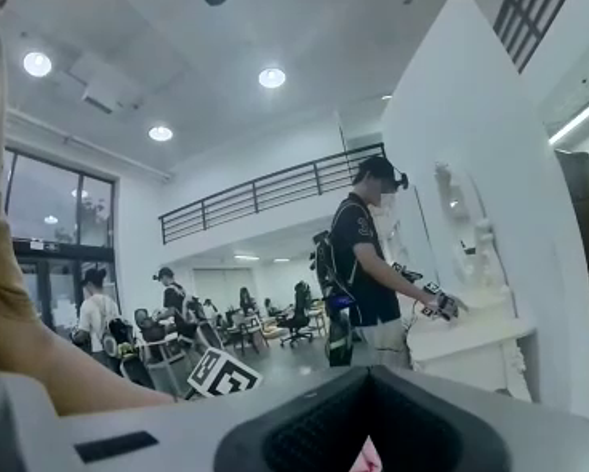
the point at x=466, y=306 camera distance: 87.9 centimetres
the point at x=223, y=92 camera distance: 528.8 centimetres
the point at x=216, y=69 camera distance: 478.5 centimetres
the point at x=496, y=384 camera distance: 57.9 centimetres
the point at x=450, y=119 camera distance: 100.0 centimetres
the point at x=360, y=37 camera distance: 411.9 centimetres
